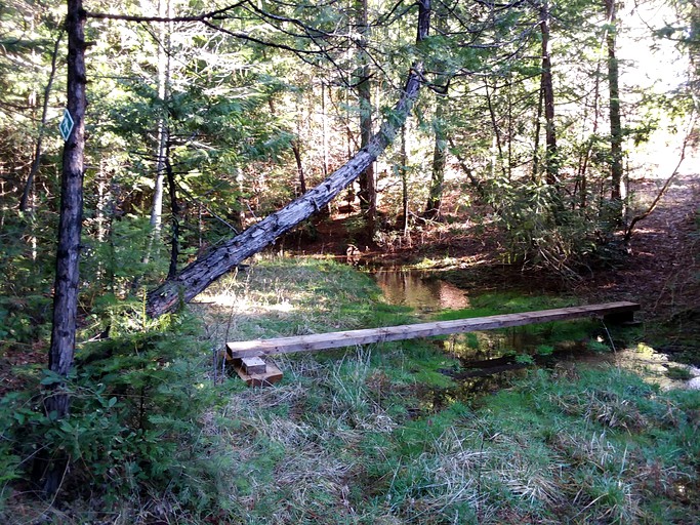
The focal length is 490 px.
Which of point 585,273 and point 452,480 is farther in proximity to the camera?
point 585,273

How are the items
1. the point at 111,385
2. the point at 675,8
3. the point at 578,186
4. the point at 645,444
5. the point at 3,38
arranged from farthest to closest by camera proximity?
the point at 578,186
the point at 675,8
the point at 3,38
the point at 645,444
the point at 111,385

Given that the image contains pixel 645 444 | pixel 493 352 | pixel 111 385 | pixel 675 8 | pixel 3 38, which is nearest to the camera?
pixel 111 385

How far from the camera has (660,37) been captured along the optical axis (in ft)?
22.3

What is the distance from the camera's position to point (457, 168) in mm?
13008

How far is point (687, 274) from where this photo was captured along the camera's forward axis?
7.98 m

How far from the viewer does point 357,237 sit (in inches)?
672

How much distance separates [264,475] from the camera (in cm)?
356

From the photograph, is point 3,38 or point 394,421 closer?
point 394,421

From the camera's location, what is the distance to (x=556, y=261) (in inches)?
393

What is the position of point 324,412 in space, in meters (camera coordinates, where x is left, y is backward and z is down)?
(0.25, -4.78, 1.45)

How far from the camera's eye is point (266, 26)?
982cm

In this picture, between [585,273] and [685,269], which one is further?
[585,273]

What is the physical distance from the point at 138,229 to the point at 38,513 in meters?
2.22

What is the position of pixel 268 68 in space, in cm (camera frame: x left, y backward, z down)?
(155, -930, -366)

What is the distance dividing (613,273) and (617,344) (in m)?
3.46

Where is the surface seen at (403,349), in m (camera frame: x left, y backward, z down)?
(-0.75, -6.95, 1.22)

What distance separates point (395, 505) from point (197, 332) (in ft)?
5.98

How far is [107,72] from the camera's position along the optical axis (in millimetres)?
7902

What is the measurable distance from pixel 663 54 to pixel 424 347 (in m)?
6.99

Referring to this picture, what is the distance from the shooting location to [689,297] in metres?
7.71

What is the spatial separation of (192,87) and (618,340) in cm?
715

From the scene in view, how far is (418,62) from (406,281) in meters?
7.05
